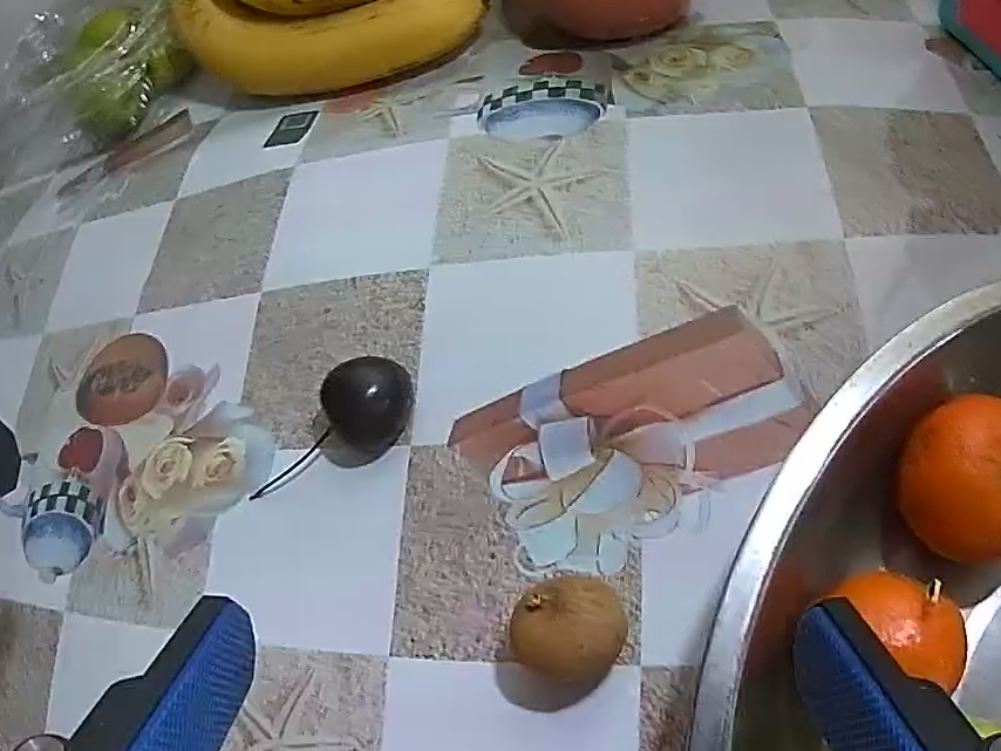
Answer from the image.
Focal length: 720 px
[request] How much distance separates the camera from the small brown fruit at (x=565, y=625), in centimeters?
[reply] approx. 15.4 cm
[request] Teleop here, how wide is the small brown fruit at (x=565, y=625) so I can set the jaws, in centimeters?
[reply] approx. 2.7 cm
